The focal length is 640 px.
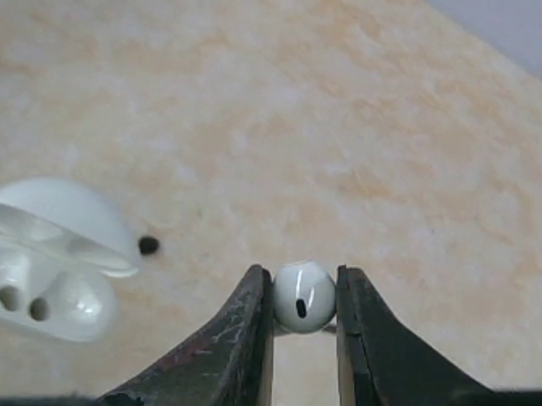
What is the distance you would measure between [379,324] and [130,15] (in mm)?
551

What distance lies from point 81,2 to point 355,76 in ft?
0.86

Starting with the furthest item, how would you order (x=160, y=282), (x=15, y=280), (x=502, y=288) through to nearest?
1. (x=502, y=288)
2. (x=160, y=282)
3. (x=15, y=280)

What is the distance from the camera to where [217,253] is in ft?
1.62

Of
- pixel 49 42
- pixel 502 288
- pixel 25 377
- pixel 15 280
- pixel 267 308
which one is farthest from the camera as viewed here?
pixel 49 42

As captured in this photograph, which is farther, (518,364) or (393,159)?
(393,159)

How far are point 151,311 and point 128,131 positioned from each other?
0.16m

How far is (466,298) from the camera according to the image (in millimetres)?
510

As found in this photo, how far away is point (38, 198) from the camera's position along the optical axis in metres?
0.17

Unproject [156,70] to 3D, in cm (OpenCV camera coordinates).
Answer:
(-10.1, -11.8, 57.1)

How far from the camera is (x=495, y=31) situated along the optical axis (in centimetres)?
65.8

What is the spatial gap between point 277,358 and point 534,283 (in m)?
0.23

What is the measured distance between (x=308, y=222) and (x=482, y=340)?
0.554 ft

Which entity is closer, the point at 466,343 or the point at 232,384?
the point at 232,384

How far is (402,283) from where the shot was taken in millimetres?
507

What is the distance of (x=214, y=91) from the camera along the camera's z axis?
571 millimetres

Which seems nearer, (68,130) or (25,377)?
(25,377)

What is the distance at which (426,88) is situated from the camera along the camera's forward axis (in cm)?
61.7

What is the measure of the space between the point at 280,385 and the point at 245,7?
1.213 ft

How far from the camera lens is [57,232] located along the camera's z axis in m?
0.18

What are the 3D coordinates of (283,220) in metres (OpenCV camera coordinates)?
(0.011, 0.014, 0.519)

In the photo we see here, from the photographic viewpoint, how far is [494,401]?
0.110ft

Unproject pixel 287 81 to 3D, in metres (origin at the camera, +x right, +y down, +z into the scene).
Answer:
(0.016, -0.113, 0.591)
